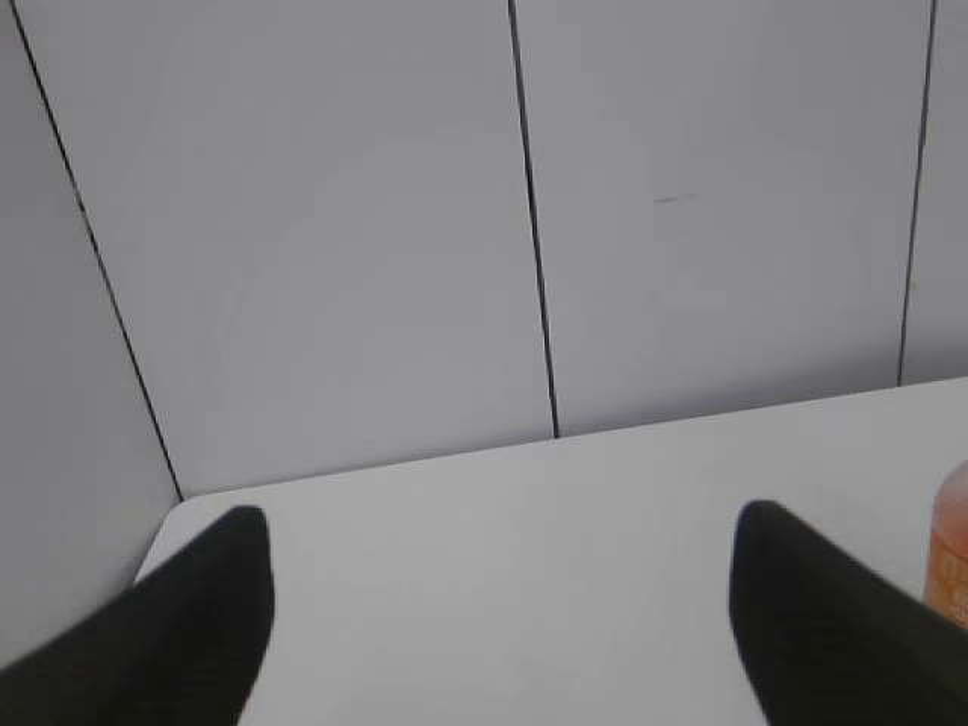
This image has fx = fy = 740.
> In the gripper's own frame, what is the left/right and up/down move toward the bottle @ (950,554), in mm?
right: 205 millimetres; down: 135 millimetres
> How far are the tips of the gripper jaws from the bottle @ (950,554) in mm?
approx. 305 millimetres
